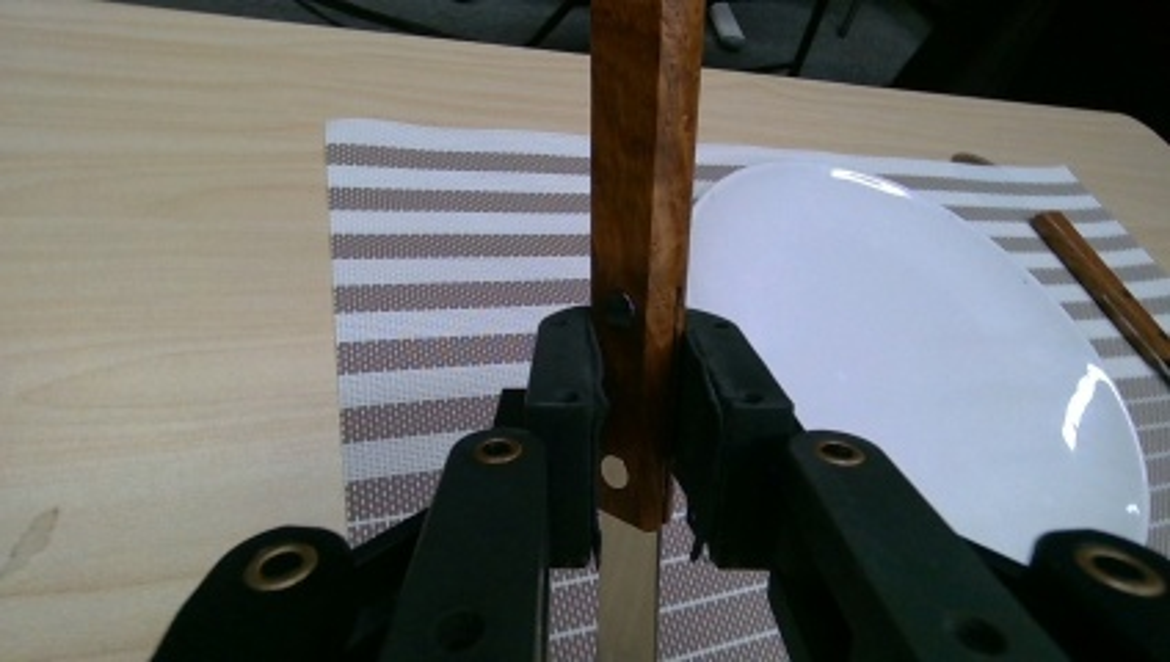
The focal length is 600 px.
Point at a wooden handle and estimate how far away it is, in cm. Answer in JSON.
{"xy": [630, 62], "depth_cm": 8.3}
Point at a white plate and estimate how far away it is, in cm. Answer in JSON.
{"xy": [928, 357], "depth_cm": 25.1}
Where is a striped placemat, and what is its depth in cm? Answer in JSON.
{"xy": [456, 202], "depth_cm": 23.5}
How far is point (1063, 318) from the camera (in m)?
0.27
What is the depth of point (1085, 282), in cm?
31.9
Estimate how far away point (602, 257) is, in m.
0.09
